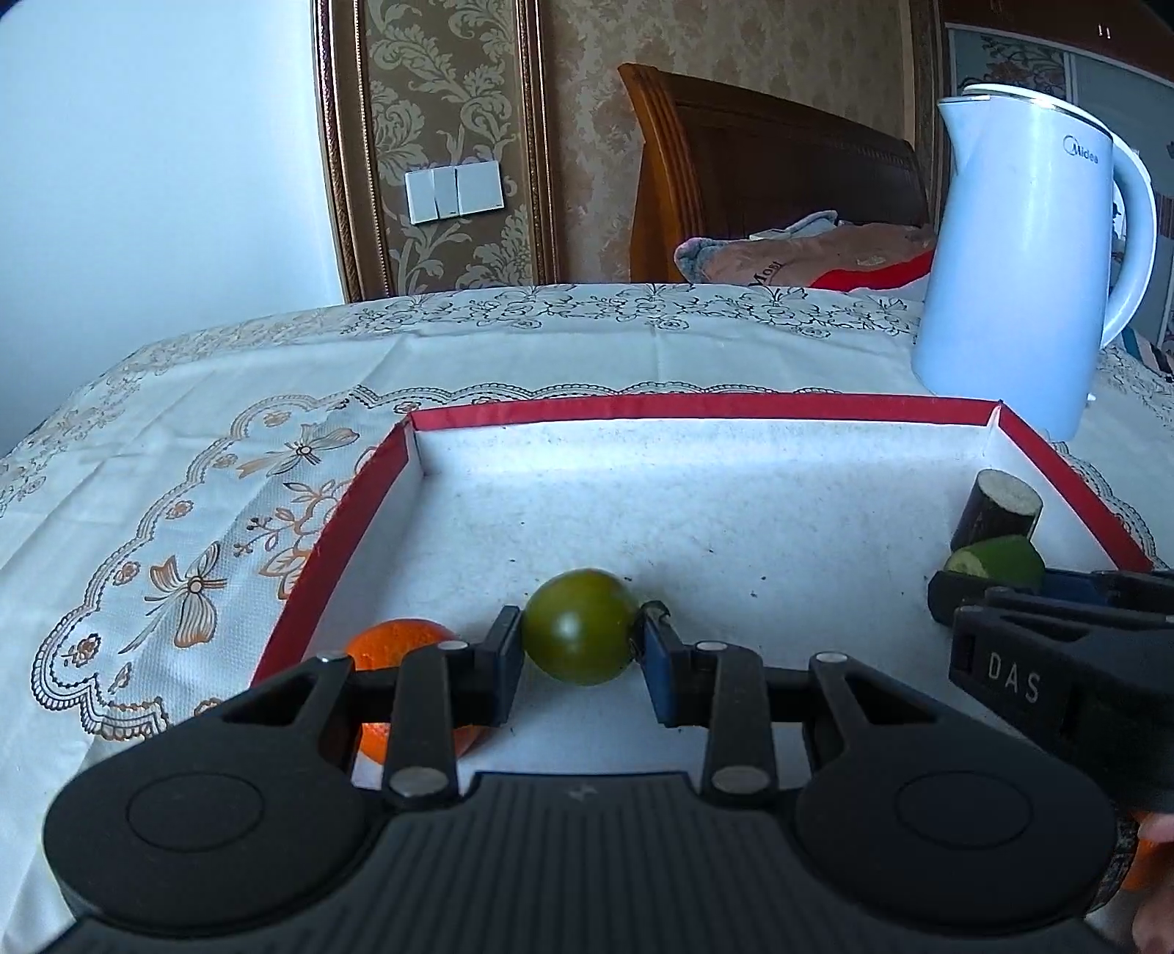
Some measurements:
Check whether the green tomato measures more than 5.2cm from side to side. Yes or no?
No.

How distant is the green tomato at (577,621) from the orange fruit at (381,647)?
5.5cm.

